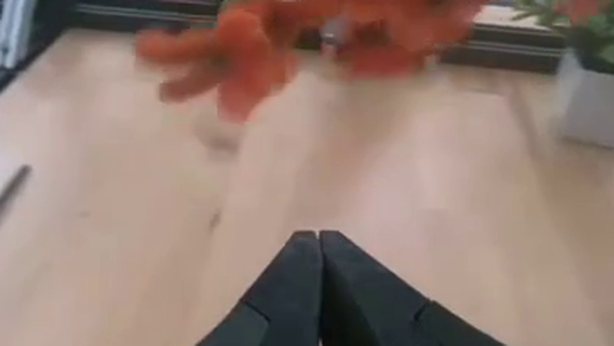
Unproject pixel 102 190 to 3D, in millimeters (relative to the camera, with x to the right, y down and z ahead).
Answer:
(-147, 13, 387)

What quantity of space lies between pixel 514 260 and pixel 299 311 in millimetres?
329

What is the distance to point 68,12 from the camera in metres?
0.586

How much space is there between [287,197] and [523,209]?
0.563 feet

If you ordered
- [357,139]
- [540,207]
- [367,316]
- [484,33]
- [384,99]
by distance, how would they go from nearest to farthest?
[367,316] → [540,207] → [357,139] → [384,99] → [484,33]

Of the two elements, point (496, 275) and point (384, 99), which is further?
point (384, 99)

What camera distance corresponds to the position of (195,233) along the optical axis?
14.22 inches

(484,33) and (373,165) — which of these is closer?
(373,165)

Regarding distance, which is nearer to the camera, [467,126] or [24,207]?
[24,207]

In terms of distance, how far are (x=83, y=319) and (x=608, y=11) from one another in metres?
0.415

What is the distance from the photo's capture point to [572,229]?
39.8cm

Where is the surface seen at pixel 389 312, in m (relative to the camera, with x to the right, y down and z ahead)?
(0.010, 0.018, 0.072)

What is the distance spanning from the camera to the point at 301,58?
57.2cm

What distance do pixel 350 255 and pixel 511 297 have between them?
28.3cm

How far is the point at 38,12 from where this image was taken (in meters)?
0.551

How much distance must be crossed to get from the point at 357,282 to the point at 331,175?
1.124ft

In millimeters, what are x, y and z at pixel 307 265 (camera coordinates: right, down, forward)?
(0, 15, 88)

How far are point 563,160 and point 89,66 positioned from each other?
0.439 m

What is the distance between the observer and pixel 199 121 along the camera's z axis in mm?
466

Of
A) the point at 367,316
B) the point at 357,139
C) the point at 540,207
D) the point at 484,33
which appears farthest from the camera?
the point at 484,33

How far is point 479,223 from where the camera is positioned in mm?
394

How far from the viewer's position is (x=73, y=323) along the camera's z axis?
0.297 m

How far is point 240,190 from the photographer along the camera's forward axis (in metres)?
0.400
